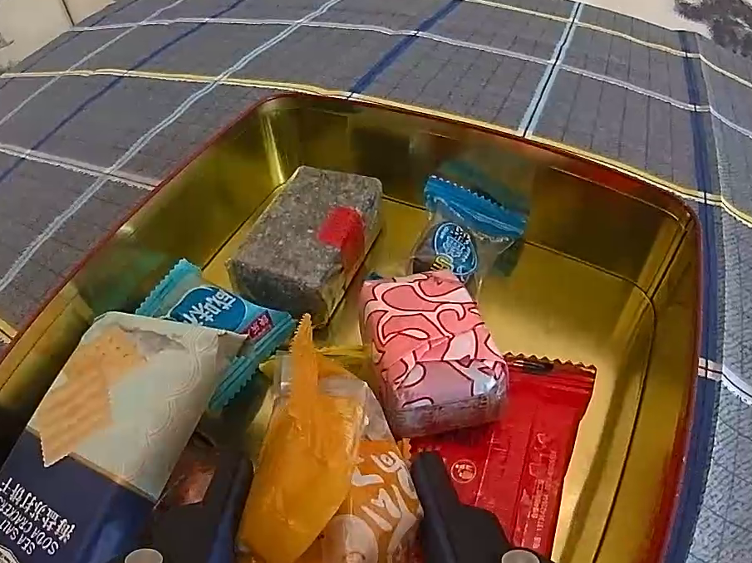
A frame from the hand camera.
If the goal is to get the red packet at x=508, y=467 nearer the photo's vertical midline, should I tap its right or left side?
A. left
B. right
B

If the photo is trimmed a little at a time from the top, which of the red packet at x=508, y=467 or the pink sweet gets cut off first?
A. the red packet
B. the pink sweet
B

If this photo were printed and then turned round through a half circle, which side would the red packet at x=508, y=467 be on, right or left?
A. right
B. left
B

